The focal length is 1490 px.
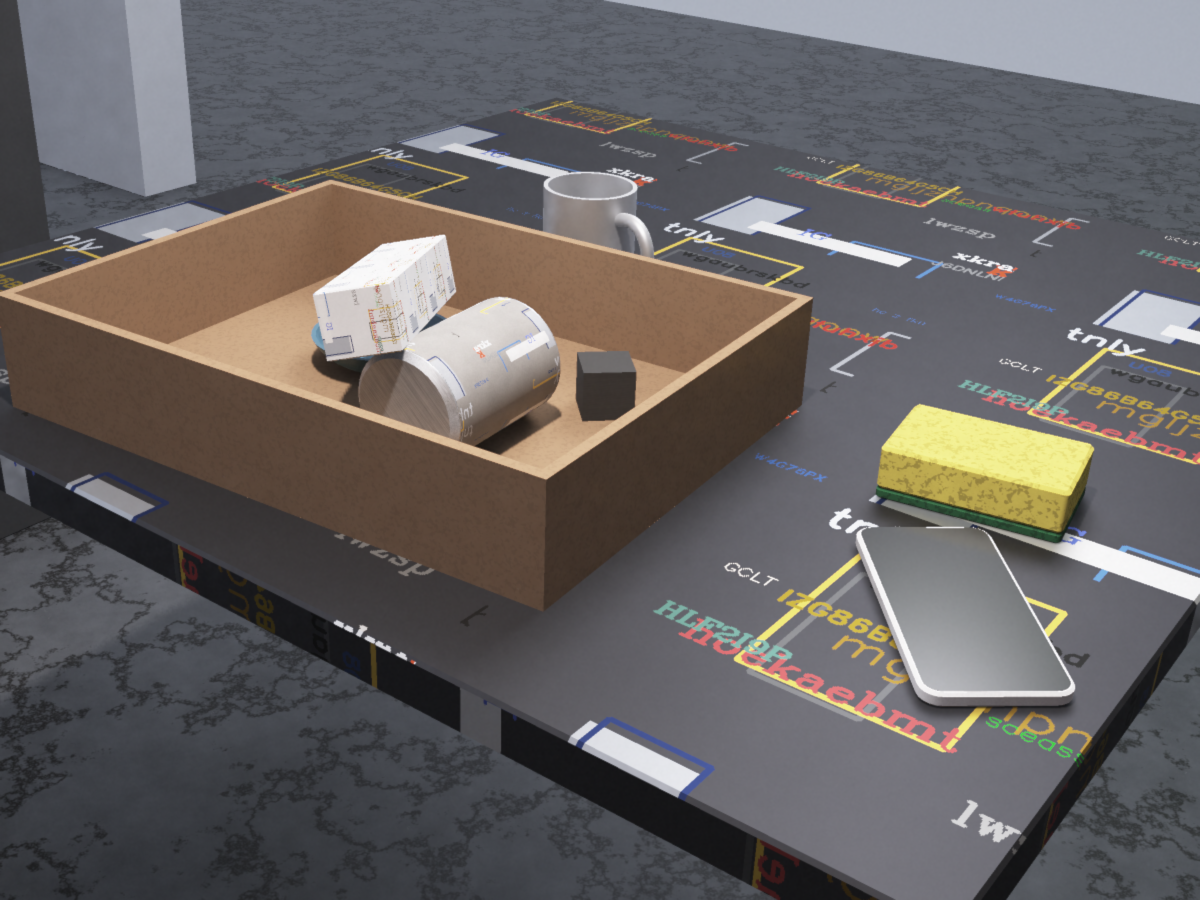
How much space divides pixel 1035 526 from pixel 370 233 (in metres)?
0.54

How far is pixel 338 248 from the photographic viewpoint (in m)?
1.13

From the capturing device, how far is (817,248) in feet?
4.10

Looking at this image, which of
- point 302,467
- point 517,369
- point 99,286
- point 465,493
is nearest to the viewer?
point 465,493

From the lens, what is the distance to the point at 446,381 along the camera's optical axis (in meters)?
0.83

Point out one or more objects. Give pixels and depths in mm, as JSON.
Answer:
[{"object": "block", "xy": [605, 385], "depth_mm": 922}, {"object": "sponge", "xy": [985, 472], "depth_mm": 826}]

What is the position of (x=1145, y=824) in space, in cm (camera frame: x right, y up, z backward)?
(62.5, -42.9, -170.3)

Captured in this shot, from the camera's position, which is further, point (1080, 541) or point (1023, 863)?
point (1080, 541)

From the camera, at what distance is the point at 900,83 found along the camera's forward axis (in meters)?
4.98

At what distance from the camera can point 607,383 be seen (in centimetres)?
92.2

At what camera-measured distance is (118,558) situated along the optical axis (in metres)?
2.13

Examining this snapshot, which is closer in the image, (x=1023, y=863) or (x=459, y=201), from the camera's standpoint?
(x=1023, y=863)

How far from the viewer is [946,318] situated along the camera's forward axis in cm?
111.8

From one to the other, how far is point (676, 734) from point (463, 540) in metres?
0.16

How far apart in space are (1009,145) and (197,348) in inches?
146.20

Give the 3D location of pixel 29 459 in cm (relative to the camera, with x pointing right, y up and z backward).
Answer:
(-33.2, -0.6, -86.7)

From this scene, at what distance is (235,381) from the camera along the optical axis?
80.5 centimetres

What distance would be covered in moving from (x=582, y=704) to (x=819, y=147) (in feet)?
12.27
